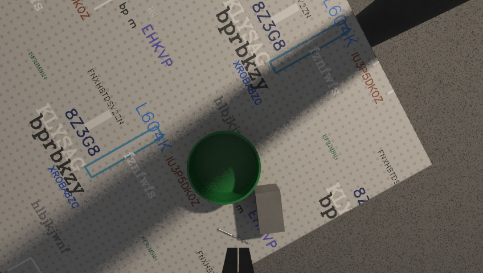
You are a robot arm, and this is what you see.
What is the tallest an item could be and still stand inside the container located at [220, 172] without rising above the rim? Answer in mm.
47

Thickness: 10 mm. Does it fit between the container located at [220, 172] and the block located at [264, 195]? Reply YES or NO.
NO.

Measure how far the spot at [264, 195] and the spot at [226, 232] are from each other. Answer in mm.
97

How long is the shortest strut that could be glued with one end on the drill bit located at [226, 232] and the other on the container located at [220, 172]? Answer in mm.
53

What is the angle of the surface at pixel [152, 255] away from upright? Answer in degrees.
90

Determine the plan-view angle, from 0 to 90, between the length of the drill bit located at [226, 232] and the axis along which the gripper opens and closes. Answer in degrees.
26

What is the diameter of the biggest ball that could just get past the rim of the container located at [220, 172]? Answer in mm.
95

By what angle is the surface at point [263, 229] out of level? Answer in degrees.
0

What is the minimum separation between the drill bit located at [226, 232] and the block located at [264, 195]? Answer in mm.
32

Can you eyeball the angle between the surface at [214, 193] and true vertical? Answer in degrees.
4

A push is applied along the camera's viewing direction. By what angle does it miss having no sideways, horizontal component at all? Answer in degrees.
4

